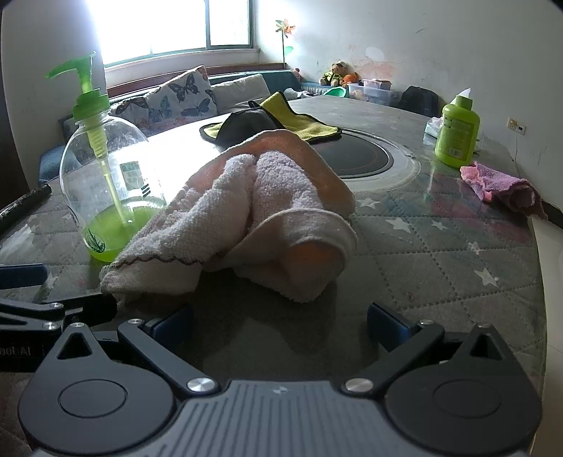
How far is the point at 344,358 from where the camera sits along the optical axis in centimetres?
12.9

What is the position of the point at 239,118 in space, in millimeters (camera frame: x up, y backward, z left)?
(172, -393, 64)

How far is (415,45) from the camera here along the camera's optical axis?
1758 millimetres

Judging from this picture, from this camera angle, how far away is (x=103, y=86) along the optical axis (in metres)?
1.40

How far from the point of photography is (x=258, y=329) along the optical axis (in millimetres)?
145

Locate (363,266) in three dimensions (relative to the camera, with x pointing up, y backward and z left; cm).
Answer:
(-2.7, -18.8, -5.9)

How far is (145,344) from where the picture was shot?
0.226 ft

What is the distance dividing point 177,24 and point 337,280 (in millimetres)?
3177

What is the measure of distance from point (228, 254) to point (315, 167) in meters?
0.12

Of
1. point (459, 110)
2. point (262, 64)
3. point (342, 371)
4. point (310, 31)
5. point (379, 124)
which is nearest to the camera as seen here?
point (342, 371)

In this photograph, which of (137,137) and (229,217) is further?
(137,137)

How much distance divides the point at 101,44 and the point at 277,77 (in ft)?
5.60

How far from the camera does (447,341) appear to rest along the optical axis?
73 mm

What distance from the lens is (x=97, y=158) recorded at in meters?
0.15

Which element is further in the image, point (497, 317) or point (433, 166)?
point (433, 166)

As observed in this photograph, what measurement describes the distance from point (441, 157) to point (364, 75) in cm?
238.3

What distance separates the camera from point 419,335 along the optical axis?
2.94 inches

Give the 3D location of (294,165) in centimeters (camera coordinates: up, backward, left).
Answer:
(4.6, -19.1, -1.0)

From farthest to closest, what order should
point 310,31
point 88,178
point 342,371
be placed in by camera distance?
point 310,31
point 88,178
point 342,371

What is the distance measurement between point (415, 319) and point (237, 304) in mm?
112

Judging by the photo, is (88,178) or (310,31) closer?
(88,178)

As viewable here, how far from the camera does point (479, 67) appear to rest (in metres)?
1.47

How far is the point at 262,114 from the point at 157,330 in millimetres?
376
